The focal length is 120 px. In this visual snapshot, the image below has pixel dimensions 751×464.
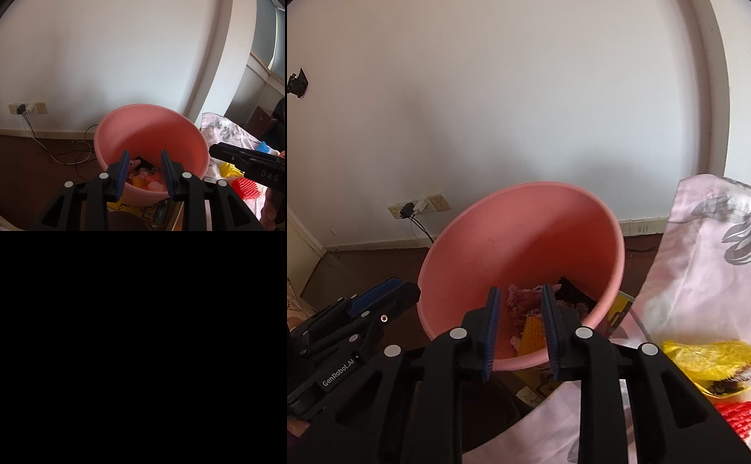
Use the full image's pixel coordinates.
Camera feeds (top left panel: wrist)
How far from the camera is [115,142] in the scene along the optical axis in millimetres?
297

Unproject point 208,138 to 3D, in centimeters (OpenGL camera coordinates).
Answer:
(17.9, -6.0, -28.5)

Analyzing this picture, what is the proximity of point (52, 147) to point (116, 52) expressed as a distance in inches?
30.81

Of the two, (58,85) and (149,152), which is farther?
(58,85)

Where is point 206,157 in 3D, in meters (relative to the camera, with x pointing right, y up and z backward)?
(0.122, -0.079, -0.196)

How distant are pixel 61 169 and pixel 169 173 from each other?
2.660ft

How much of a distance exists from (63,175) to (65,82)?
563mm

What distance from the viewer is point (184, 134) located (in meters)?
0.28

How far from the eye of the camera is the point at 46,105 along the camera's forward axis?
0.59 m

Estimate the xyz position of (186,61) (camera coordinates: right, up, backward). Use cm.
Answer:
(25.3, 31.7, -61.3)

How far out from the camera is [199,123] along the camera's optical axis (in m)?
0.77

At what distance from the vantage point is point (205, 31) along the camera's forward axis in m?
0.49

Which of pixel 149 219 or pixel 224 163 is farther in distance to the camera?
pixel 149 219

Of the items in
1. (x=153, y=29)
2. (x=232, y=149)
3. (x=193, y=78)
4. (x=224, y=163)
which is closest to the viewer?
(x=232, y=149)

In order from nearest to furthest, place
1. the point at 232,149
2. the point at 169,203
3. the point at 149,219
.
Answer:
1. the point at 232,149
2. the point at 149,219
3. the point at 169,203

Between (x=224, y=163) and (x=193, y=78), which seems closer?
(x=224, y=163)

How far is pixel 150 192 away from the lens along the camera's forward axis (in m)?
0.13

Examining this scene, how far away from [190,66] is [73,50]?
65.2 cm

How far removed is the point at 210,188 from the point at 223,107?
2.828 feet

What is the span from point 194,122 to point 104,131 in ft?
2.24

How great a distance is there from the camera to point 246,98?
1.06 m

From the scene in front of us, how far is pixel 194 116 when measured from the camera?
0.77m

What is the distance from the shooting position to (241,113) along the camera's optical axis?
1216 millimetres
